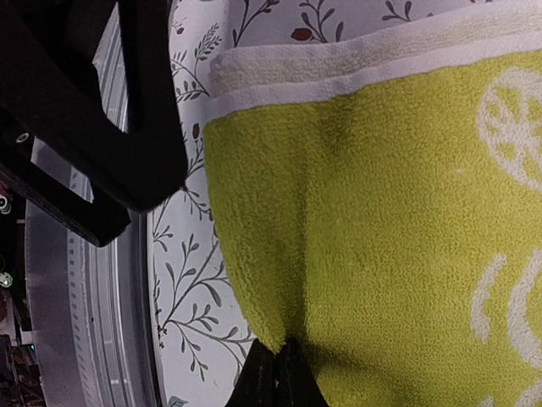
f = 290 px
Input: Tell me the distance from the camera to point 150,218. Use m.
Output: About 0.157 m.
Input: For this image, determine the depth of point 224,310. Use m.
Output: About 0.119 m.
Input: What's the additional depth of point 122,242 compared with point 212,128, in m?
Output: About 0.087 m.
Input: Tell me the distance from the camera to point 253,242. Use m.
Output: About 0.089 m.
Input: Estimate how far from the lens point 372,52 is. Use m.
Output: About 0.082 m.
Input: How far does point 268,273 lie from the point of view of this shot, in m?
Output: About 0.089 m.
Input: Calculate the distance from point 212,128 to point 268,273. Use m.
Output: About 0.052 m.
